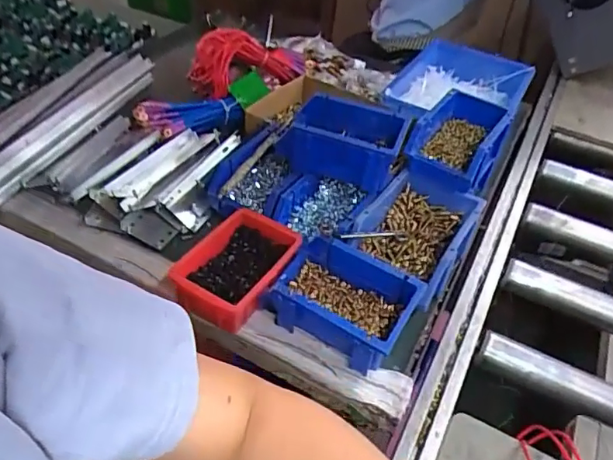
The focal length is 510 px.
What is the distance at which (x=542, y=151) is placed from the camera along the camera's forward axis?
3.272ft

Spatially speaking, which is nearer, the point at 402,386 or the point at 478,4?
the point at 402,386

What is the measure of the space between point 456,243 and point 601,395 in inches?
10.13

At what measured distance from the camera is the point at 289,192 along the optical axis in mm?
660

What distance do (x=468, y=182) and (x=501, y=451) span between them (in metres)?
0.324

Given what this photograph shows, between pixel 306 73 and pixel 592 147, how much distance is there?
0.584 m

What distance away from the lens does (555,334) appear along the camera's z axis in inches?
48.35

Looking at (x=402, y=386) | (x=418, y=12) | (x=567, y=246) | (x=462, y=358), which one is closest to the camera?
(x=402, y=386)

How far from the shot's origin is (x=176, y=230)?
67.7cm

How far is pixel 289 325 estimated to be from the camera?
1.925ft

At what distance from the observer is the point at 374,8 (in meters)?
1.430

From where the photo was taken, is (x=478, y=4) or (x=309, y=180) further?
(x=478, y=4)

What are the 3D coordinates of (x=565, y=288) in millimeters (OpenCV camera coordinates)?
(369, 83, 720)

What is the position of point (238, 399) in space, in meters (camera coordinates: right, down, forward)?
(-0.042, 0.104, 0.311)

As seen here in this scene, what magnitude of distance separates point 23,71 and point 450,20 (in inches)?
38.96

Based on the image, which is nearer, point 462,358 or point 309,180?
point 462,358

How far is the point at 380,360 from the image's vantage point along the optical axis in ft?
1.830

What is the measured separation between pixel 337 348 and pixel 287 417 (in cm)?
27.5

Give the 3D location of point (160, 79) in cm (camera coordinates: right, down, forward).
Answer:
(-28.8, -29.5, 99.4)

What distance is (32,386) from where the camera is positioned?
0.728 feet

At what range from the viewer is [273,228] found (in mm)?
642

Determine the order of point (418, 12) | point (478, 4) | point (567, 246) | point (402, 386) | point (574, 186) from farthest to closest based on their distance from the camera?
point (478, 4), point (418, 12), point (567, 246), point (574, 186), point (402, 386)

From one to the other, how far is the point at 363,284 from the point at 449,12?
91.8 centimetres
